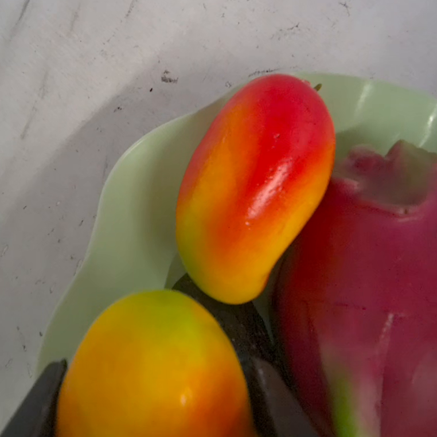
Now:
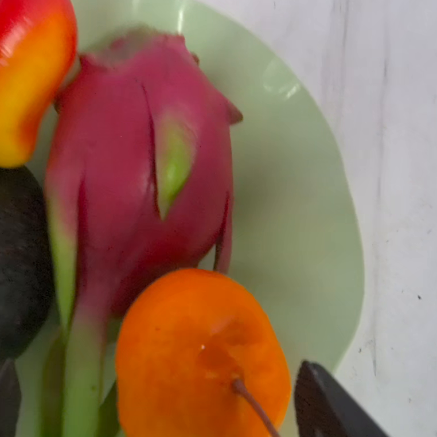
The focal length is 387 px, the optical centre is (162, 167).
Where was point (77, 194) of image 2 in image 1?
[381, 383]
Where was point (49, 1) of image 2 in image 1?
[320, 128]
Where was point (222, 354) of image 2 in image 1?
out of view
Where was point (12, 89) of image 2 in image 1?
[282, 234]
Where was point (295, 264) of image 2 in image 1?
out of view
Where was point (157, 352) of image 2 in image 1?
out of view
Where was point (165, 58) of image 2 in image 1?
out of view
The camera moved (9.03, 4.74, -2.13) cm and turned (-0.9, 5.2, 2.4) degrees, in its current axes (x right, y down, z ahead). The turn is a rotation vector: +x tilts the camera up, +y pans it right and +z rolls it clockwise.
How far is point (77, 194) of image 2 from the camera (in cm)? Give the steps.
Same point in image 1: (381, 383)
Lens distortion: small, but non-square pixels can throw off triangulation
Estimated depth ≈ 14.7 cm
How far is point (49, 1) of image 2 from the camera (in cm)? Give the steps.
Same point in image 1: (320, 128)
Lens distortion: small, but non-square pixels can throw off triangulation
Estimated depth ≈ 16.0 cm
